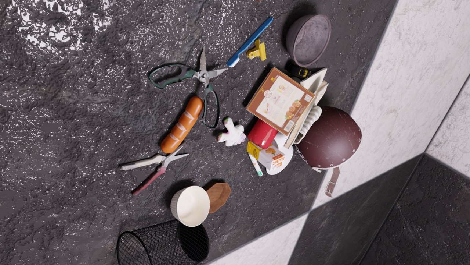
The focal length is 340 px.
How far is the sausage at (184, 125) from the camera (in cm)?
84.6
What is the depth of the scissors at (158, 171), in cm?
87.4
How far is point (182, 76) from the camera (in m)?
0.789
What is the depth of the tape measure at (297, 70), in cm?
99.8
